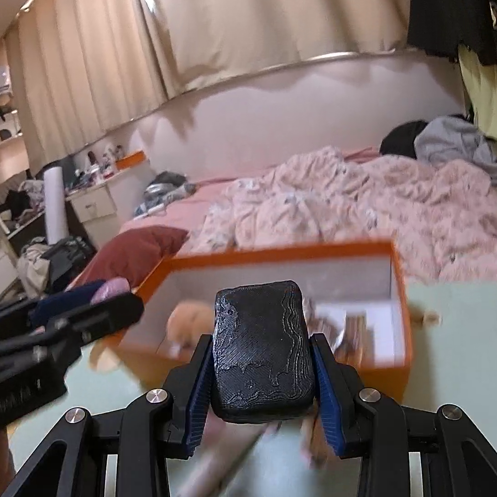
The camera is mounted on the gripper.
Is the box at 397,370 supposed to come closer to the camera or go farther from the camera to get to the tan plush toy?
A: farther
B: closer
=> A
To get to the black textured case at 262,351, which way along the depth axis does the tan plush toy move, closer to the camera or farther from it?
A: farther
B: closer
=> B
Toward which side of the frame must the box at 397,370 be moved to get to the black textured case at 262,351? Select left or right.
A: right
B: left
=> B
